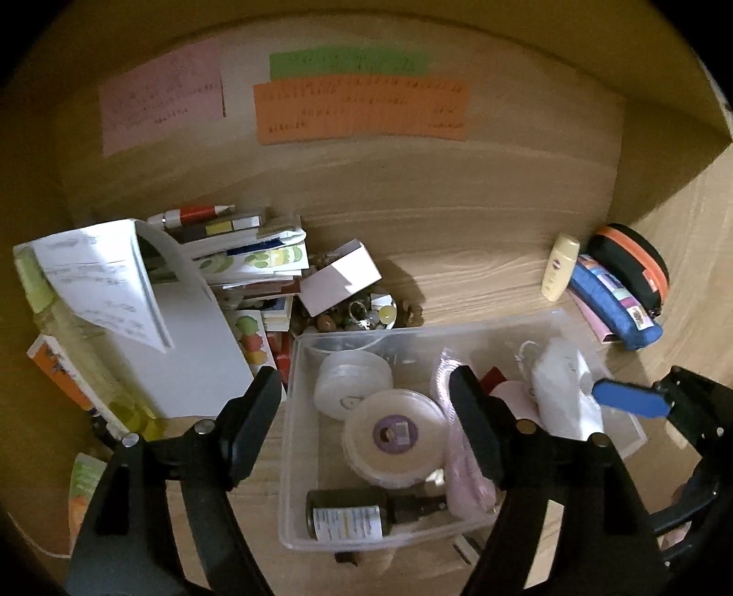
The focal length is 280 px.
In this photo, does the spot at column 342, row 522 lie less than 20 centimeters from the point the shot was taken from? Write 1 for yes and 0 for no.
1

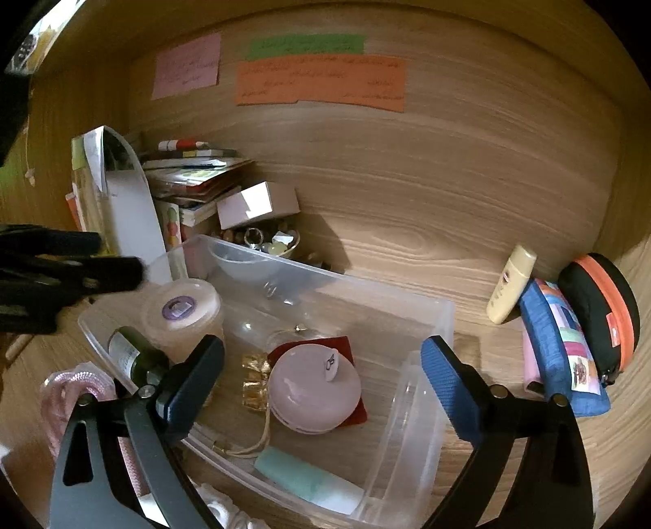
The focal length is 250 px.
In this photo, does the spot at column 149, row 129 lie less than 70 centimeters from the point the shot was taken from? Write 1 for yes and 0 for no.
1

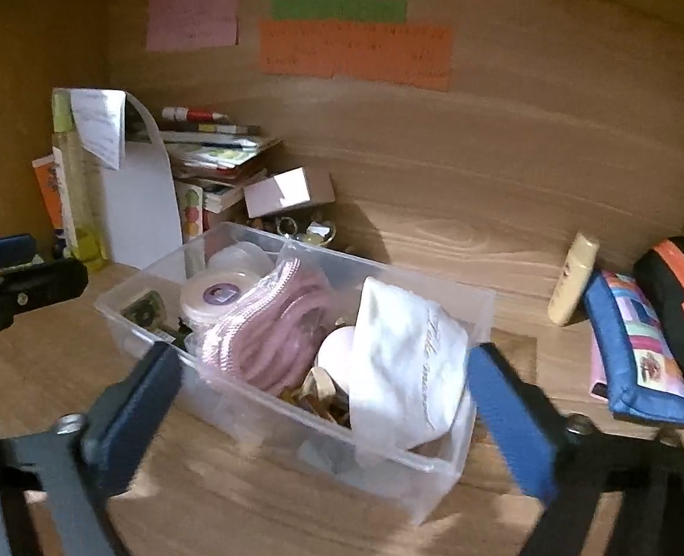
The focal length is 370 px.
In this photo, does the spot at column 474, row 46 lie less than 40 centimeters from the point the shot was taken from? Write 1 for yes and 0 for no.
1

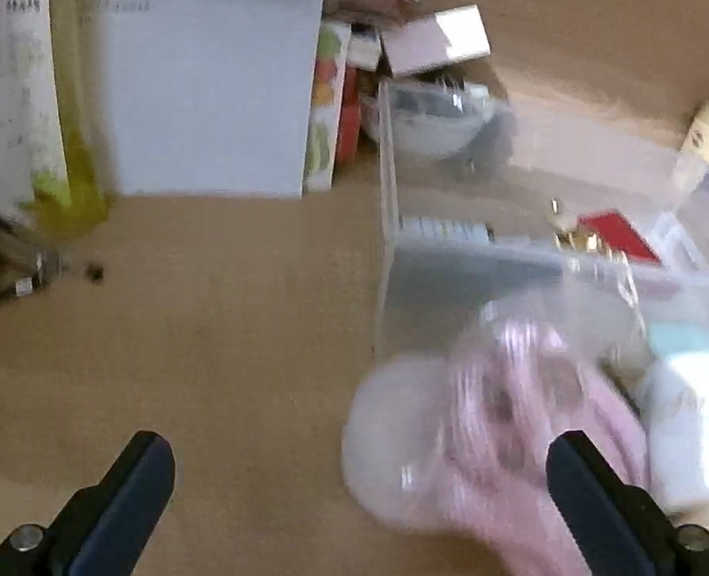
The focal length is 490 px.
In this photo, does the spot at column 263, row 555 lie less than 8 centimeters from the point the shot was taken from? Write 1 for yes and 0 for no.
0

